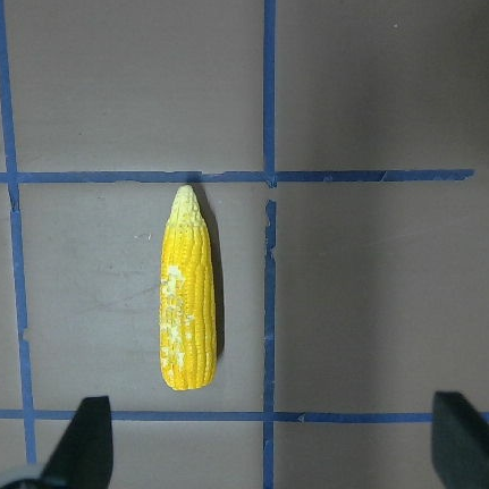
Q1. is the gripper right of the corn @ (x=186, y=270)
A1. yes

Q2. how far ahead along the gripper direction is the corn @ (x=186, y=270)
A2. That'd be 29.3 cm.

